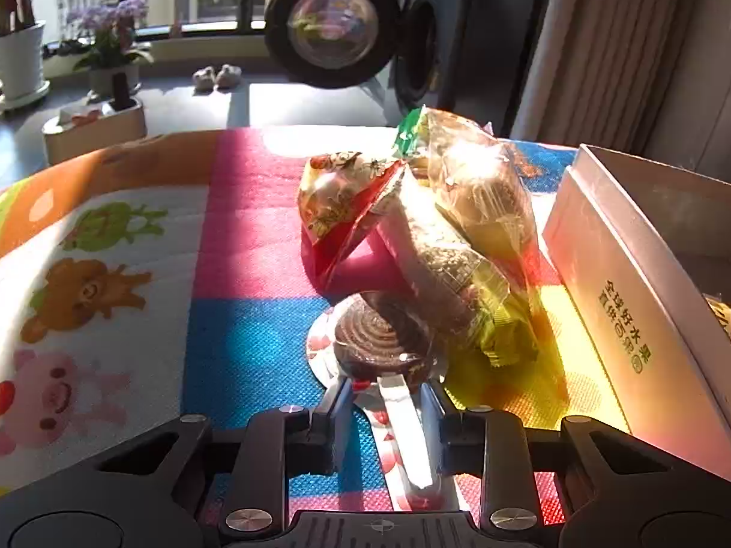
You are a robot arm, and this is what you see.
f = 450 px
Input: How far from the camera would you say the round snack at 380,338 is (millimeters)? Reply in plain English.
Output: The distance between the lens and the round snack at 380,338 is 176 millimeters.
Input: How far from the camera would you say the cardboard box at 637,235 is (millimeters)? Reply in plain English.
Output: The distance between the lens and the cardboard box at 637,235 is 180 millimeters.
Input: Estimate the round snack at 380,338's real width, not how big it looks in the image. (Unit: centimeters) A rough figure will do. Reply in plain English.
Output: For the round snack at 380,338, the width is 4 centimeters.
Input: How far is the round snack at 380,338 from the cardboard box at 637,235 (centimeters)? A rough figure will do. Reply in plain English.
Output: Measured in 3D, the distance from the round snack at 380,338 to the cardboard box at 637,235 is 13 centimeters.
